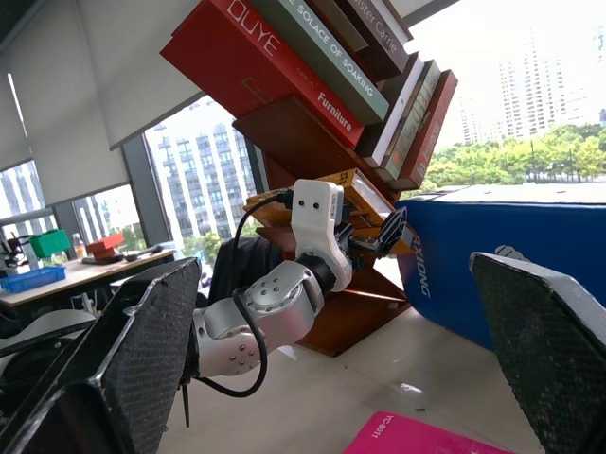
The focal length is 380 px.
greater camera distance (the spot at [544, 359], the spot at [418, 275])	the spot at [418, 275]
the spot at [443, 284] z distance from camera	43.2 cm
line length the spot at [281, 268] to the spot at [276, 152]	27.9 cm
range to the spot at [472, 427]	28.8 cm
